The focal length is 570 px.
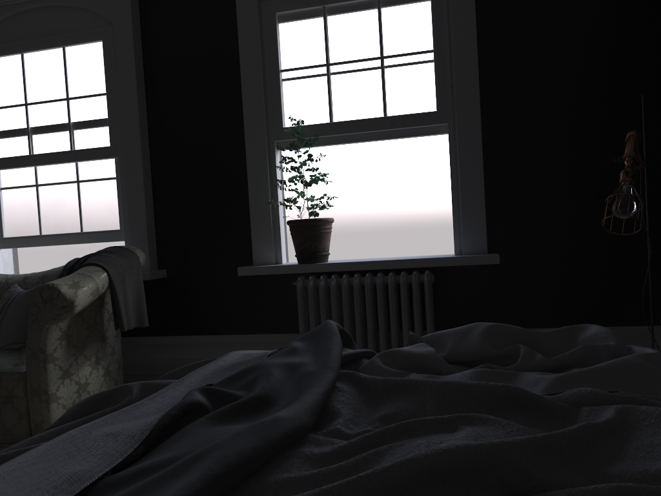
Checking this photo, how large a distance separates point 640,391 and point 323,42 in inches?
151

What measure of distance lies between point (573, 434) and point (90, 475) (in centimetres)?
87

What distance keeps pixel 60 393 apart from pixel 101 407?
2.08m

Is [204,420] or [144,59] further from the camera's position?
[144,59]

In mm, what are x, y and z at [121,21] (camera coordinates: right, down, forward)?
(-1759, -1996, 4805)

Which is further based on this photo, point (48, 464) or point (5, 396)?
point (5, 396)

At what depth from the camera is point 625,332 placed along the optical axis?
4158 mm

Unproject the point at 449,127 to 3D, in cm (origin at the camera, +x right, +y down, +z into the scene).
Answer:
(89, -98, 428)

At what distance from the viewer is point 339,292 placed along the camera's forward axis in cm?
444

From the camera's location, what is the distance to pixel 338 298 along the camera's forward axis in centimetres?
436

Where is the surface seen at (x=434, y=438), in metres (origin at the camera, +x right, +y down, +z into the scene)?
(0.20, 0.35, 1.12)

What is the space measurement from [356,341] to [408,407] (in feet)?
9.54

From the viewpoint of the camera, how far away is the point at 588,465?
1.02 metres

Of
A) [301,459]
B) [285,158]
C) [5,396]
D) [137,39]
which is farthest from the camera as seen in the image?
[137,39]

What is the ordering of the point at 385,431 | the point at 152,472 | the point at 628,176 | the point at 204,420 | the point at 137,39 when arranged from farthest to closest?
the point at 137,39 > the point at 628,176 > the point at 204,420 > the point at 385,431 > the point at 152,472

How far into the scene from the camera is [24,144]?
5.14 m

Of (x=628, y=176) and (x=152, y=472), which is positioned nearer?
(x=152, y=472)

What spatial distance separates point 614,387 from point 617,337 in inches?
12.9

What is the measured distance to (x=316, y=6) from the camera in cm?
446

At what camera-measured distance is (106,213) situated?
199 inches

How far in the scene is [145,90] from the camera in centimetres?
494

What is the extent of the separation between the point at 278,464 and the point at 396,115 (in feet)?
12.0

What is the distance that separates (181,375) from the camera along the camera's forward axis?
2.01 meters
